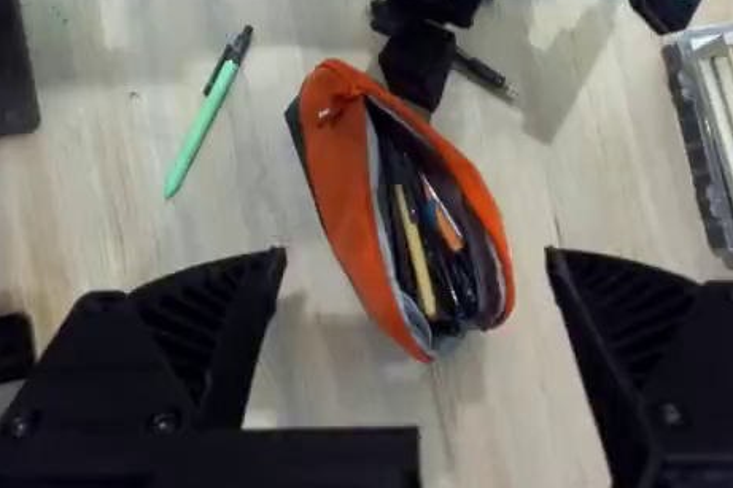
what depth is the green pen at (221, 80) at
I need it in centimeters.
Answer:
44.9 cm.
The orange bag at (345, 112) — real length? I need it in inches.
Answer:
8.5 in.
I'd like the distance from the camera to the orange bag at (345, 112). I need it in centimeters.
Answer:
39.5 cm.
